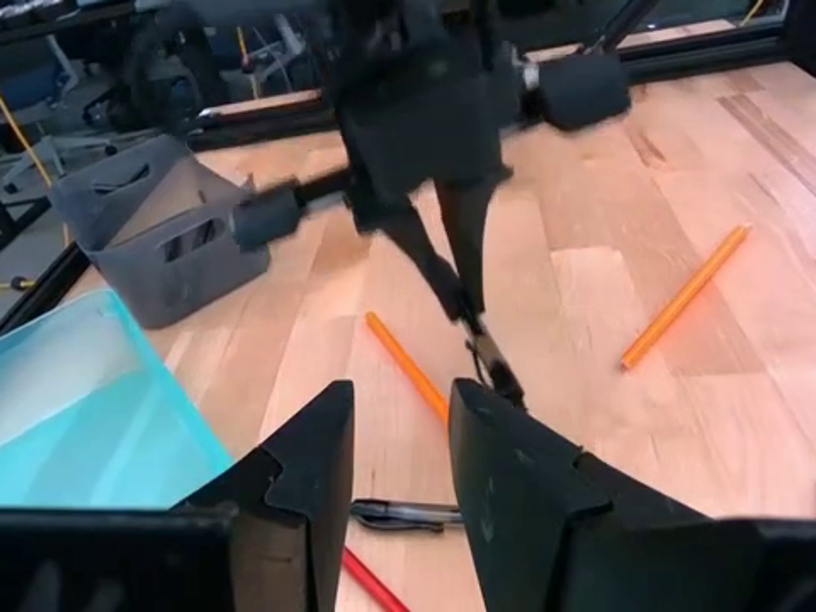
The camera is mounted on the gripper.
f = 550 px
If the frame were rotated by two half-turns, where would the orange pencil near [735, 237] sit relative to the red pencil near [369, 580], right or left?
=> Right
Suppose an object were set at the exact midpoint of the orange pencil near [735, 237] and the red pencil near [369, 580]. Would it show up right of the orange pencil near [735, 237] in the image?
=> No
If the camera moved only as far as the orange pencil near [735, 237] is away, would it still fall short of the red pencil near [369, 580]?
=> No
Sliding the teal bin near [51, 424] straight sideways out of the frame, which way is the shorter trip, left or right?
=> Left
